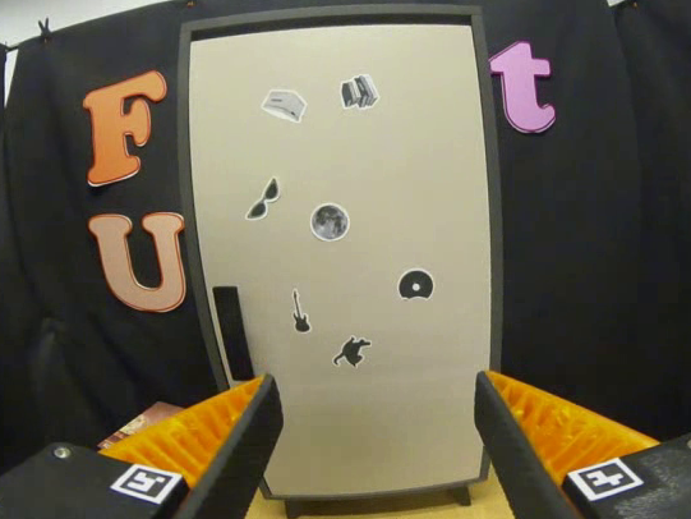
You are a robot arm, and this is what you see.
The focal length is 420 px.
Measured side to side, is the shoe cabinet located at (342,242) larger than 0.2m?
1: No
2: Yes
2
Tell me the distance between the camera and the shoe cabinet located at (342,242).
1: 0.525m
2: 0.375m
1
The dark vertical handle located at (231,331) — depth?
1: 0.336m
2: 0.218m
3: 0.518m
3
